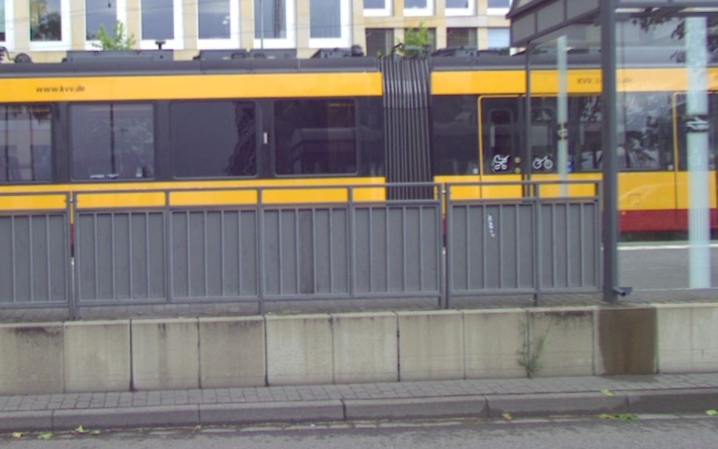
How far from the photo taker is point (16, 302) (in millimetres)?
5643

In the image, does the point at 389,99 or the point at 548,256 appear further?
the point at 389,99

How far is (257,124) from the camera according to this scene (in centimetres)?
1394

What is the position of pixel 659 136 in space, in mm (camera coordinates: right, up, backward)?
(5171, 1535, -15540)

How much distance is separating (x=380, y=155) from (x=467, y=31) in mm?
40994

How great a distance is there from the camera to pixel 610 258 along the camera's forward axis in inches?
265

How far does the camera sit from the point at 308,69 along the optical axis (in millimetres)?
14196

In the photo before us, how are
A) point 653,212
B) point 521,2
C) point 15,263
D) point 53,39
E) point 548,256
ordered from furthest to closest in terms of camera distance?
point 53,39 → point 653,212 → point 521,2 → point 548,256 → point 15,263

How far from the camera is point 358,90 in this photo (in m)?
14.3

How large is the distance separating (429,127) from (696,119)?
26.7 feet

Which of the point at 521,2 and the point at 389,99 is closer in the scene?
the point at 521,2

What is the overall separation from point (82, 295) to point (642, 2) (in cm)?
483

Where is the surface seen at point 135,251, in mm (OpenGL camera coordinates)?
(-1655, -200, -5842)

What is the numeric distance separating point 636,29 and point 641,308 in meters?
3.27

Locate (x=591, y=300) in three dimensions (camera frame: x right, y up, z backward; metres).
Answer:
(1.77, -0.56, -6.83)

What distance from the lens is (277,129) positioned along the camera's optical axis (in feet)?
45.6

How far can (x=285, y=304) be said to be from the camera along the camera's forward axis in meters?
6.38

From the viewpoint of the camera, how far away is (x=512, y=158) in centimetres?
1491

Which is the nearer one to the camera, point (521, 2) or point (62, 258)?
point (62, 258)

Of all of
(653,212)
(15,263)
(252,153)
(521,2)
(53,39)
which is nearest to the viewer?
(15,263)

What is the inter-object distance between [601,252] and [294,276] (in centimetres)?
238

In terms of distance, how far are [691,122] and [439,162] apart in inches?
319

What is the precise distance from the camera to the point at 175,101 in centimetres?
1352
